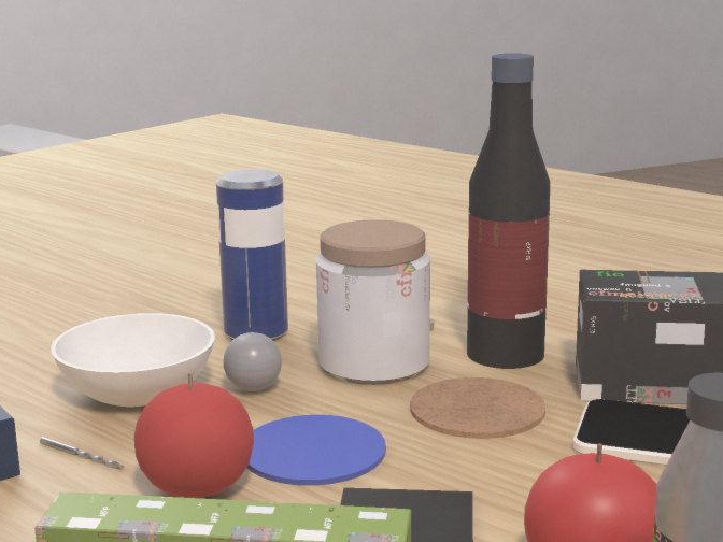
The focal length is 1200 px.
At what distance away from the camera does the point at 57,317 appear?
1.029 meters

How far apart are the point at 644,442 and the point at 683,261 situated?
42.4 cm

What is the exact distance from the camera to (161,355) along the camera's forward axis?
35.73 inches

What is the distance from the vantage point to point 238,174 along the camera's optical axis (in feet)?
3.107

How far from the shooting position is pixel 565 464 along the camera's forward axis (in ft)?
2.027

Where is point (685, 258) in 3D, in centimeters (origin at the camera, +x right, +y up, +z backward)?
(31.3, 1.2, -116.4)

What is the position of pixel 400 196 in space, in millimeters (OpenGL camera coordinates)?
(46, 88, -1412)

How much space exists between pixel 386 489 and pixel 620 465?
0.162 m

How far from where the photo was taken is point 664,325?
82.5cm

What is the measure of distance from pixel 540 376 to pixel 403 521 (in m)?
0.301

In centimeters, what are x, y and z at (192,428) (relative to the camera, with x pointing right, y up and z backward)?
(-9.8, -9.1, -68.8)

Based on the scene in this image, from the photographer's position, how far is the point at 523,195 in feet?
2.843

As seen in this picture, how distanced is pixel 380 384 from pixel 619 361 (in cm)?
17.3

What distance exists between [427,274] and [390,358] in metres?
0.068

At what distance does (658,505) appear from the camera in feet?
1.643

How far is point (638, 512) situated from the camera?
1.940 ft

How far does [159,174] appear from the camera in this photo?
5.049ft
